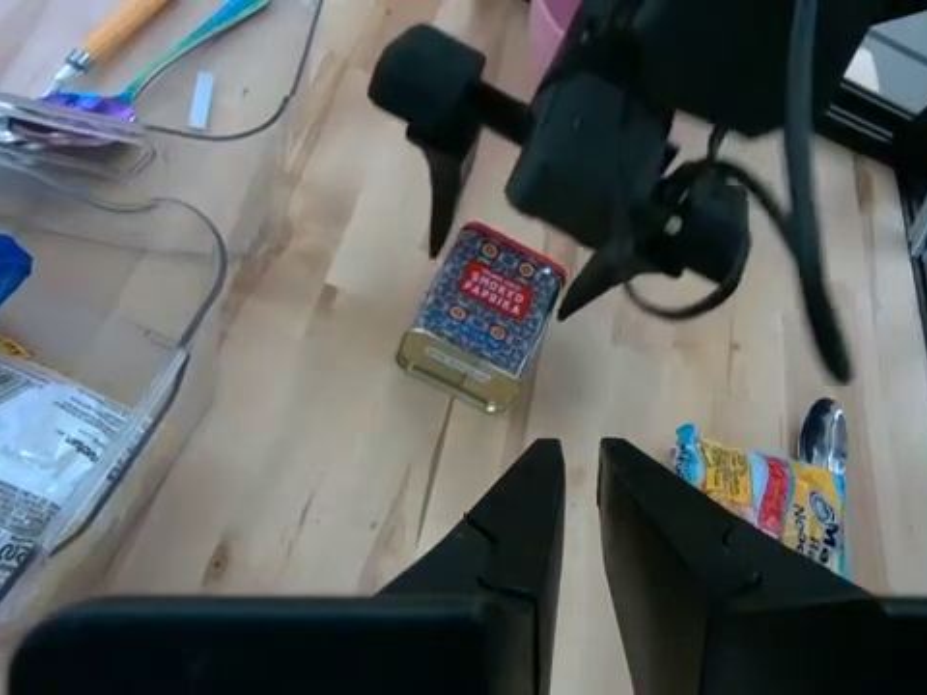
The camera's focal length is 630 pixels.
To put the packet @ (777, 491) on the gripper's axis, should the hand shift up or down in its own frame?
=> down
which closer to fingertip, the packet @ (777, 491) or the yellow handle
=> packet
